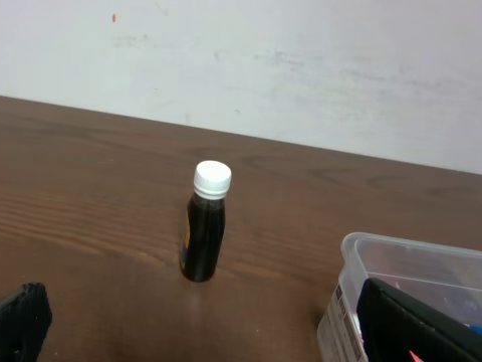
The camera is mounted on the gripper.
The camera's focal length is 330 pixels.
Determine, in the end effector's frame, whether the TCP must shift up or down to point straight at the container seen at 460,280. Down
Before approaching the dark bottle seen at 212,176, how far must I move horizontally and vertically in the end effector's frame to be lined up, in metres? 0.013 m to the right; 0.038 m down
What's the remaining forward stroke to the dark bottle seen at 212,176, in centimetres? 16.5 cm
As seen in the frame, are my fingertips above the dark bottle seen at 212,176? No
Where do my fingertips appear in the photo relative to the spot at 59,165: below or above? Below
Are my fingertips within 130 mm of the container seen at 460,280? No
